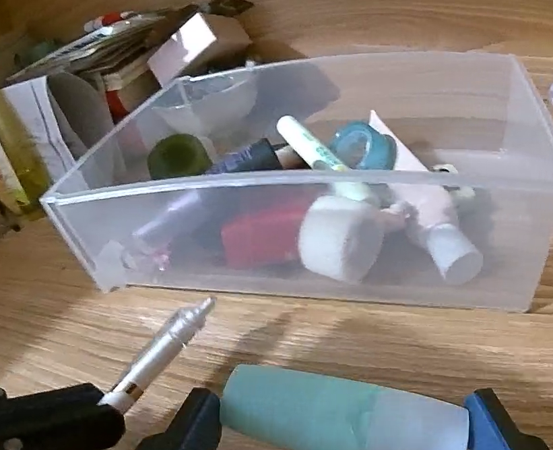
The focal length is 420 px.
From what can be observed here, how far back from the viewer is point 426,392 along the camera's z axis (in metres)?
0.148

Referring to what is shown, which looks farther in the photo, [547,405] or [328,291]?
[328,291]

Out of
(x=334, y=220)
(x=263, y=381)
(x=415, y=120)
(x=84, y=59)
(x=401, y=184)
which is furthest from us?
(x=84, y=59)

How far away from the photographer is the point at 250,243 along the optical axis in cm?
19.0

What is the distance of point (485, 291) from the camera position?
0.163 m

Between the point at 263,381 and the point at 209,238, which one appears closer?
the point at 263,381

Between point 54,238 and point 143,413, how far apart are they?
235 mm

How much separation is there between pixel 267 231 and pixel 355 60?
0.507 ft

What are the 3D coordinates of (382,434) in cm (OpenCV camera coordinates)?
(2.7, 5.4, 9.6)

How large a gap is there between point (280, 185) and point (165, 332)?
0.082 m

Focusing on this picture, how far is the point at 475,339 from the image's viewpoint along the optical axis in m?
0.161

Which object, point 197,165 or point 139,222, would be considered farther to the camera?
point 197,165

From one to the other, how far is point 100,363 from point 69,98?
23.9 cm

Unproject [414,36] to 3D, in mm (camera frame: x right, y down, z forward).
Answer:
(118, -177, 340)

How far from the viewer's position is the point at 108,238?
22.2 cm

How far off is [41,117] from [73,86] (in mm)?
39

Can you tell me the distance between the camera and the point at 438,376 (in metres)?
0.153

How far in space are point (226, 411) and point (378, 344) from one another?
8.7cm

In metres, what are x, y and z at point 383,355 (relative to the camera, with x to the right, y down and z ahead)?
(0.046, 0.056, 0.169)

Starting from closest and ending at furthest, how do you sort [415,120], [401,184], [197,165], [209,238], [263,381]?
[263,381] < [401,184] < [209,238] < [197,165] < [415,120]

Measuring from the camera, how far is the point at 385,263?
0.172 m

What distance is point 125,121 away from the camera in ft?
0.898

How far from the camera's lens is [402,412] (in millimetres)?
99
